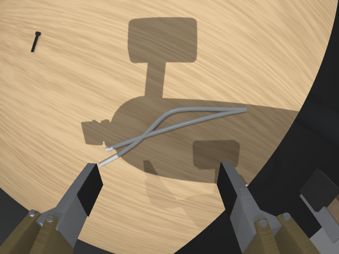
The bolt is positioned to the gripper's left.
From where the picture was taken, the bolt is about 0.151 metres away.
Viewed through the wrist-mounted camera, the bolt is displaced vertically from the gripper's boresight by 0.145 metres up.
